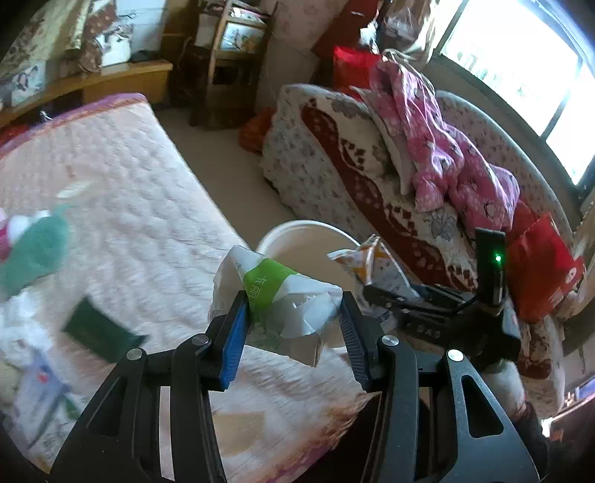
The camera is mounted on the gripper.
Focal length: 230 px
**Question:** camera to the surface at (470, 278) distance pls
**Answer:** approx. 20.8 inches

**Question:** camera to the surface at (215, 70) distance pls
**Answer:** approx. 40.0 inches

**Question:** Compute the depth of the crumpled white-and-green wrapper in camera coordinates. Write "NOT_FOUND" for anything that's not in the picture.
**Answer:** approx. 4.3 inches

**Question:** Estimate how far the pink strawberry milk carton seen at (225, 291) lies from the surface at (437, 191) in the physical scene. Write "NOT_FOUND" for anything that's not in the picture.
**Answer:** NOT_FOUND

